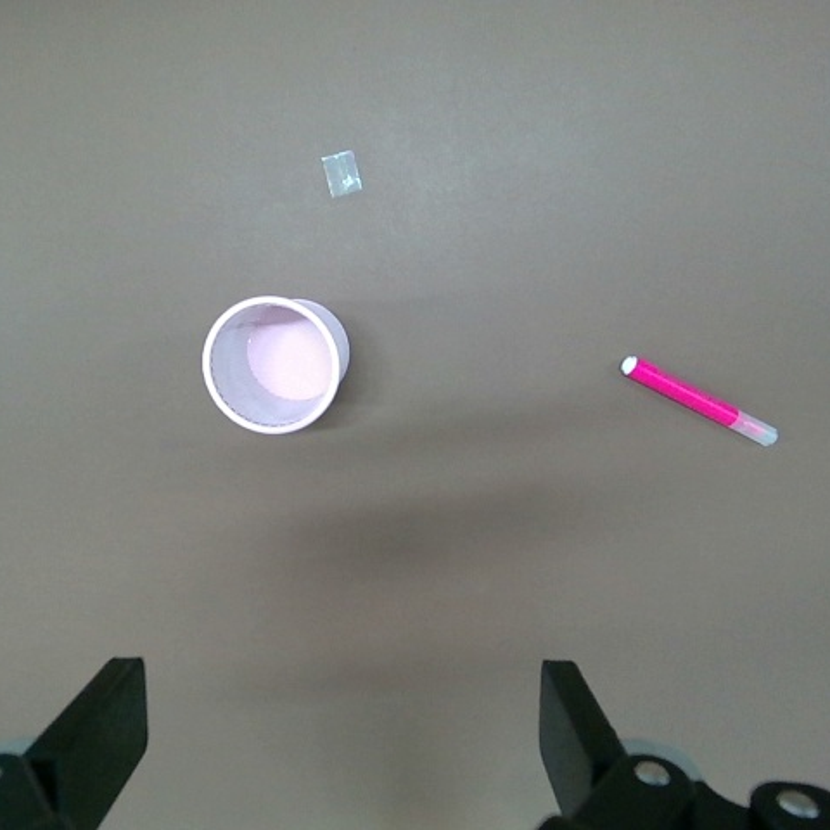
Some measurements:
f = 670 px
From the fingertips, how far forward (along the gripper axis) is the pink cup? 36.9 centimetres.
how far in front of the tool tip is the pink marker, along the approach 35.4 centimetres.
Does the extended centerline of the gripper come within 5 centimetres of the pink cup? Nope.
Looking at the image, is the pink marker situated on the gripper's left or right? Right.
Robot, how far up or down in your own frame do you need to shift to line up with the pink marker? Up 4.9 centimetres.
